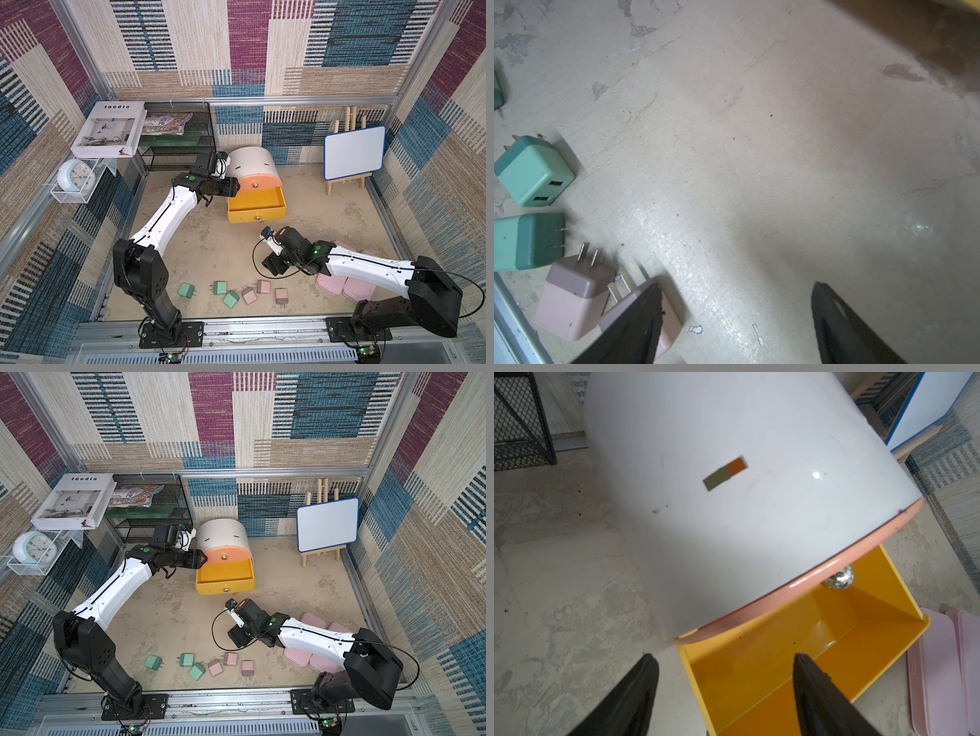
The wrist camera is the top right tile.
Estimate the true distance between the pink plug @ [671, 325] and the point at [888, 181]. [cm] About 20.2 cm.
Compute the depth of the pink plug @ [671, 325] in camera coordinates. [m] Depth: 0.158 m.
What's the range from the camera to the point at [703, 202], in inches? Somewhere near 7.1 in.
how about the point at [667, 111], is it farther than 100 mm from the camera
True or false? true
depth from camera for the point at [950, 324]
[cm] Depth: 14.8 cm.
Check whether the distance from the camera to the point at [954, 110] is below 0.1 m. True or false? false
